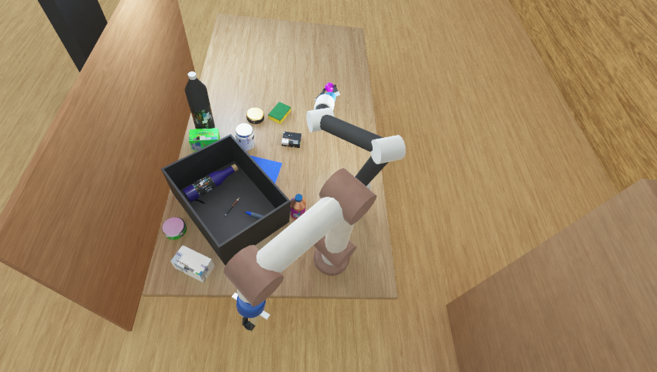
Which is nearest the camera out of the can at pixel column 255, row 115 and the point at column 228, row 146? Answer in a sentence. Of the point at column 228, row 146 and the can at pixel column 255, row 115, the one nearer the lens is the point at column 228, row 146.
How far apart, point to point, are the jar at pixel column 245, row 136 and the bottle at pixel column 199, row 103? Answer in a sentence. From the jar at pixel column 245, row 136 to the bottle at pixel column 199, row 103 it is 23 cm.
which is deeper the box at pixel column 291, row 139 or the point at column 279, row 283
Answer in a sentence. Depth comparison of the box at pixel column 291, row 139 and the point at column 279, row 283: the farther is the box at pixel column 291, row 139.
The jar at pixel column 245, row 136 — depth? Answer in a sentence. The depth of the jar at pixel column 245, row 136 is 152 cm.
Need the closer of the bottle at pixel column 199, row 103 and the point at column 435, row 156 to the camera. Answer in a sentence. For the bottle at pixel column 199, row 103 versus the point at column 435, row 156, closer to the camera is the bottle at pixel column 199, row 103.
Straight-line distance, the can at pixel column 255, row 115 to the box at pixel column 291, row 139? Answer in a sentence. The Euclidean distance from the can at pixel column 255, row 115 to the box at pixel column 291, row 139 measures 22 cm.
